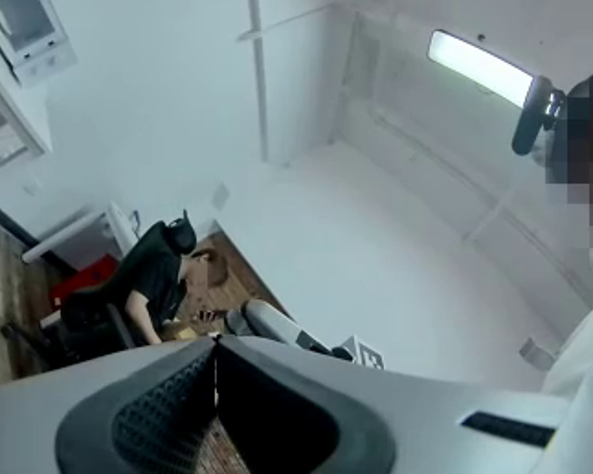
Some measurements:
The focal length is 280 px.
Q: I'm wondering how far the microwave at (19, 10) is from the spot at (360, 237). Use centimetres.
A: That's roughly 276.5 cm.
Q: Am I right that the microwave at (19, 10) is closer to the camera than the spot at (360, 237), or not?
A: Yes.
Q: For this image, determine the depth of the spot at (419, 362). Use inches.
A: It's roughly 86.7 in from the lens.
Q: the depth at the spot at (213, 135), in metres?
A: The camera is 2.013 m from the spot at (213, 135).
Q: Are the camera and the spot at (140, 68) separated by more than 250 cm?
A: No.
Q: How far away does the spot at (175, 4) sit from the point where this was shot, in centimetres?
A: Depth: 112.0 cm.
